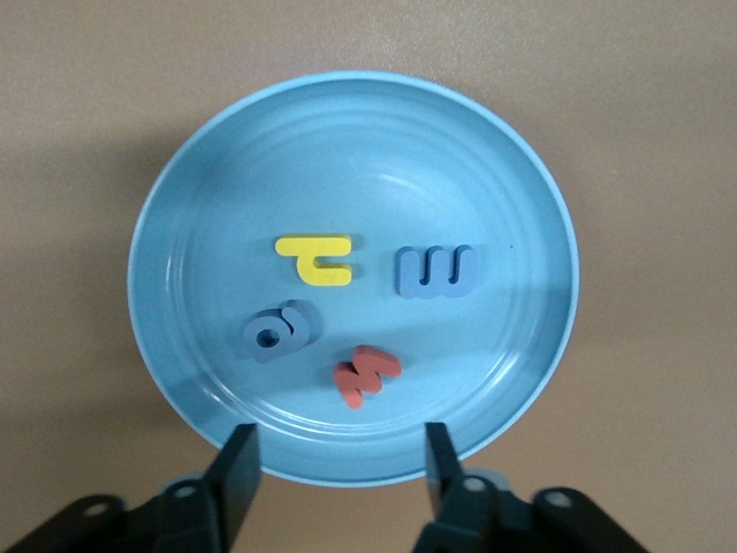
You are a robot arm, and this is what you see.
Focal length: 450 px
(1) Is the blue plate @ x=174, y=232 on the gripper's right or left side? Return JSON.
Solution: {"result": "left"}
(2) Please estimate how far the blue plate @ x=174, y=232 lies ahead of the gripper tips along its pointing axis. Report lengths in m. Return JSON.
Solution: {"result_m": 0.035}
